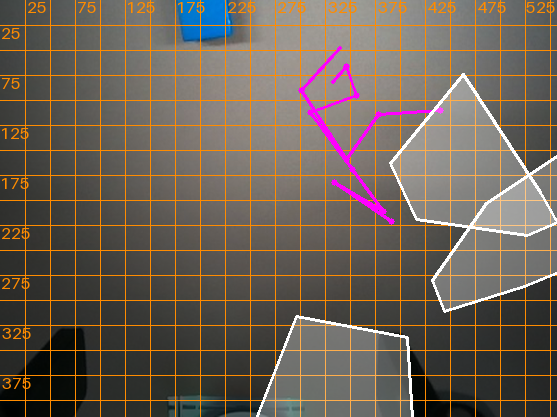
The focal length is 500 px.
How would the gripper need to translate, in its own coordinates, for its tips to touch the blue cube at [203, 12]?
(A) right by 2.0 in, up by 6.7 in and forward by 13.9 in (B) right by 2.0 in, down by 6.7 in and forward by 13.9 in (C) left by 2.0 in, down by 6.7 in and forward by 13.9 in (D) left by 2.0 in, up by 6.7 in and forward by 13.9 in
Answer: D
